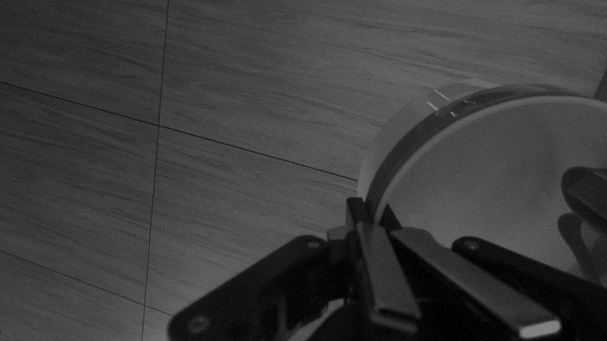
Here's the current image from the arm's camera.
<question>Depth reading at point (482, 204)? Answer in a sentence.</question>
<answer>It's about 0.2 metres away.</answer>
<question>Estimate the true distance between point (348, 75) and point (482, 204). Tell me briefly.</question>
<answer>~1.2 metres</answer>
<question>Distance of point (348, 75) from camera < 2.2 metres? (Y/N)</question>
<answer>Y</answer>
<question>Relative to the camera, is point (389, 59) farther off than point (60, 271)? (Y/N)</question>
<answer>N</answer>
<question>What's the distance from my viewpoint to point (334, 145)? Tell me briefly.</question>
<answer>Looks like 1.4 metres.</answer>
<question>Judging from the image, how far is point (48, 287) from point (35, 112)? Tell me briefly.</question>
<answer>1.0 metres</answer>
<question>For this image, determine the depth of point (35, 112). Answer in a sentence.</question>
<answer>It's 1.7 metres away.</answer>
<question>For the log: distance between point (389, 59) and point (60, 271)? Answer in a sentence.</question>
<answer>It's about 2.1 metres.</answer>
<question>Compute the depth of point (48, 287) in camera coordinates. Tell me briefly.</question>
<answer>Estimated at 2.0 metres.</answer>
